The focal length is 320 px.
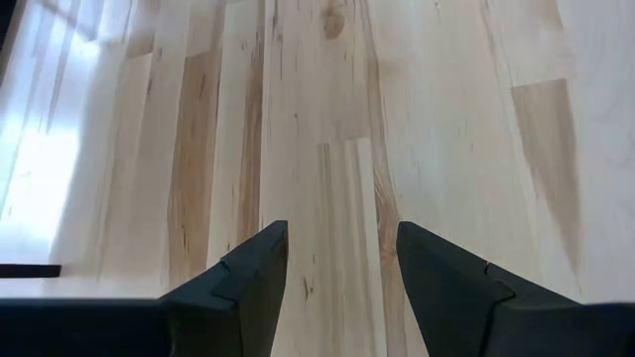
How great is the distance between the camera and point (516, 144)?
0.669 feet

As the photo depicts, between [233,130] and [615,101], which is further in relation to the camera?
[233,130]

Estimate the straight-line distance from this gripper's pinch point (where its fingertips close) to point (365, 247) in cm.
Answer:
11.2

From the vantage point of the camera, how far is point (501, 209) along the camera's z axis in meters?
0.197

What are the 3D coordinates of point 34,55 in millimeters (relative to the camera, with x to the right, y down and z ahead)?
(-370, -164, 412)

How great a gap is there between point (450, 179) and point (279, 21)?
0.211m

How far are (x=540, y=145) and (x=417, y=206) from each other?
0.084 m

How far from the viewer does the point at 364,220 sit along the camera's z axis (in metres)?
0.222

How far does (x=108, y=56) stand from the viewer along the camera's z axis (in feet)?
1.192

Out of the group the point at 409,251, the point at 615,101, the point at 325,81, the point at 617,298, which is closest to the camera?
the point at 409,251

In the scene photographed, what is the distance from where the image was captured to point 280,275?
0.296ft

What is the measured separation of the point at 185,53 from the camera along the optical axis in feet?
1.068

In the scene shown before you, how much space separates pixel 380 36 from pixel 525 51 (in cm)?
10.4

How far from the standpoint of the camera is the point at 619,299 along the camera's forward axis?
168 millimetres

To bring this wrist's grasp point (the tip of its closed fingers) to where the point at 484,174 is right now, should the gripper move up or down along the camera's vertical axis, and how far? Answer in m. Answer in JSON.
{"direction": "up", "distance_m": 0.024}

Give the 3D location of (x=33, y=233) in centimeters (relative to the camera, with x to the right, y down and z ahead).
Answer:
(-29.1, 5.3, 32.3)

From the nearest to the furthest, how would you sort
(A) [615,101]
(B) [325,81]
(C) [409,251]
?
(C) [409,251]
(A) [615,101]
(B) [325,81]

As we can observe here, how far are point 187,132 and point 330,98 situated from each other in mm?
138

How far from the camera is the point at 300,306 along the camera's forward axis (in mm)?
220

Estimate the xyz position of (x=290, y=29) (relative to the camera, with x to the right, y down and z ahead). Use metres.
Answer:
(-0.027, -0.138, 0.289)

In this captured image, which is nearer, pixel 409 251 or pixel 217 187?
pixel 409 251

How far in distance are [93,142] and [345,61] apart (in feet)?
0.893

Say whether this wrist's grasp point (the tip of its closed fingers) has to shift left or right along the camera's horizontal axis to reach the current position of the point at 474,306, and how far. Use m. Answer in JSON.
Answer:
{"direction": "right", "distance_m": 0.021}

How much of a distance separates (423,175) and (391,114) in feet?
0.170

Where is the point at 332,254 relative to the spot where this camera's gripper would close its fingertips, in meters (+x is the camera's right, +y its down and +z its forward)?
(-0.001, 0.031, 0.113)

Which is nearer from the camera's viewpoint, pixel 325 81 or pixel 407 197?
pixel 407 197

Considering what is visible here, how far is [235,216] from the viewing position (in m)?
0.255
